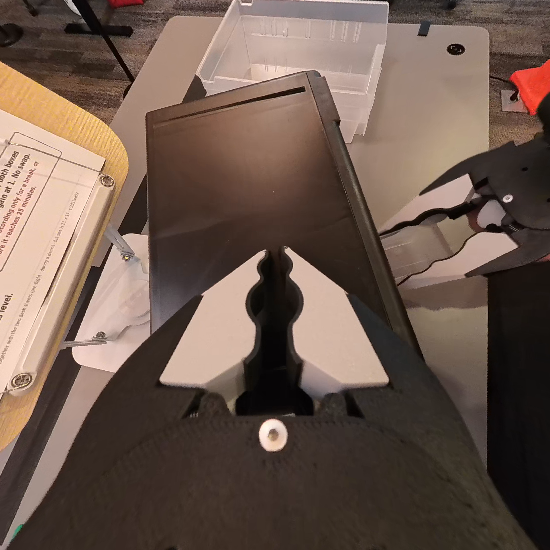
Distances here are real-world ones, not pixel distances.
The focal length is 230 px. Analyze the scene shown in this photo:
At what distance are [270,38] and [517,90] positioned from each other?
1618mm

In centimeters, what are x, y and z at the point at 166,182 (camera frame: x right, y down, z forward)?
(-8.5, -7.3, 18.2)

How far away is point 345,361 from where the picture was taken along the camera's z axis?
69mm

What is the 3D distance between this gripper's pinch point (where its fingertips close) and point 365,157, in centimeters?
38.0

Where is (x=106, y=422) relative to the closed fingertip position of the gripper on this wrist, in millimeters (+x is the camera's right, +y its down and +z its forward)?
(-40, 50, -97)

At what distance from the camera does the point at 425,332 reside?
1.085 ft

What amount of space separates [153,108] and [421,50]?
0.59m

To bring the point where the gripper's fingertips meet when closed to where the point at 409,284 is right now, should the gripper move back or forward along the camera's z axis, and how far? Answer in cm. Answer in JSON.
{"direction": "forward", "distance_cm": 9.0}

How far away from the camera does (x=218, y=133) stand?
0.19 m

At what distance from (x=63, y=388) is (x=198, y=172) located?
1.327 ft

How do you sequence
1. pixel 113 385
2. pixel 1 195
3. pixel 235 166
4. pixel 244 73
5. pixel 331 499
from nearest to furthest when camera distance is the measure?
pixel 331 499
pixel 113 385
pixel 235 166
pixel 1 195
pixel 244 73

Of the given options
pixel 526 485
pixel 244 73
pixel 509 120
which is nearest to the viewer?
pixel 526 485

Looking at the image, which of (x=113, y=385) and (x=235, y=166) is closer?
(x=113, y=385)

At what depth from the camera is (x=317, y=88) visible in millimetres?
193

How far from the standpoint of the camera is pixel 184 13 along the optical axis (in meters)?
1.75

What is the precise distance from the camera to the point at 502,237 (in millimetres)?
189

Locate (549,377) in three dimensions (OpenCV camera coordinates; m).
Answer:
(0.358, 0.134, 0.302)

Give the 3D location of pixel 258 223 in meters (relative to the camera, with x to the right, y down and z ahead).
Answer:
(-0.011, -0.036, 0.162)

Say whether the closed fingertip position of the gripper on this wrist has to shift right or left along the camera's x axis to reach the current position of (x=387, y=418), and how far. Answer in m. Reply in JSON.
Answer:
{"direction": "right", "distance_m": 0.027}

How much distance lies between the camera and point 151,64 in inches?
21.95

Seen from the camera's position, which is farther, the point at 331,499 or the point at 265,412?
the point at 265,412

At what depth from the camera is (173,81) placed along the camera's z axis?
1.751 feet

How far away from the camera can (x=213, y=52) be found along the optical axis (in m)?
0.41

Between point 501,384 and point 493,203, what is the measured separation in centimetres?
25.4

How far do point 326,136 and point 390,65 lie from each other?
499mm

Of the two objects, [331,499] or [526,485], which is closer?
[331,499]

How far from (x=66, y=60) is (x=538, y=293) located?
2868 millimetres
